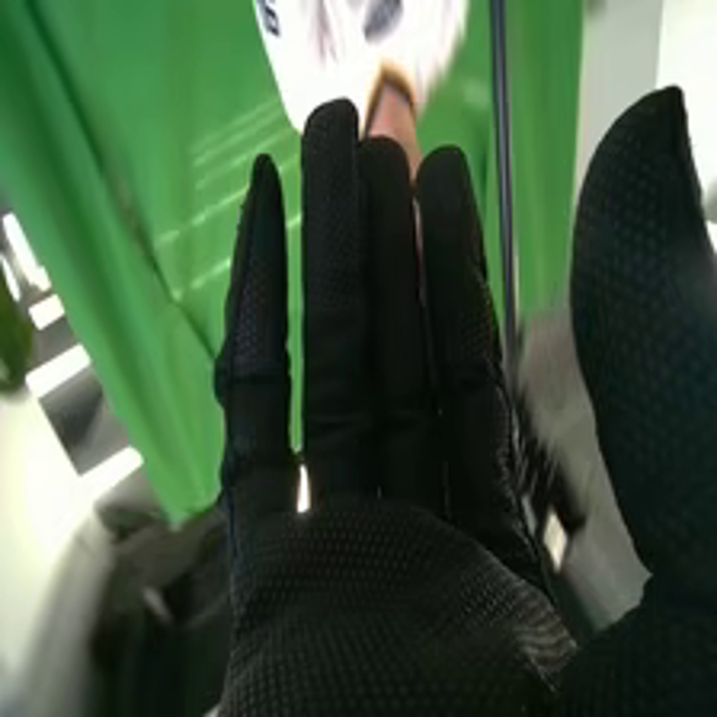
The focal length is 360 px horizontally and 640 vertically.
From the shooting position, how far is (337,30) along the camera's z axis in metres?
0.679

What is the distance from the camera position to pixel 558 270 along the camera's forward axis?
154.5 centimetres

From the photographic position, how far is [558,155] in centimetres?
138.3

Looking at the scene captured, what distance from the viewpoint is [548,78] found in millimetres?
1285

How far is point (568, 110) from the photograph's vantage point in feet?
4.383

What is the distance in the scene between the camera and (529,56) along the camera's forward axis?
124.7cm

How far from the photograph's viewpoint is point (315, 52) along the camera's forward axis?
683 millimetres

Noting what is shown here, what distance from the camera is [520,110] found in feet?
4.262

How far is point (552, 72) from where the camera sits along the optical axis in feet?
4.200
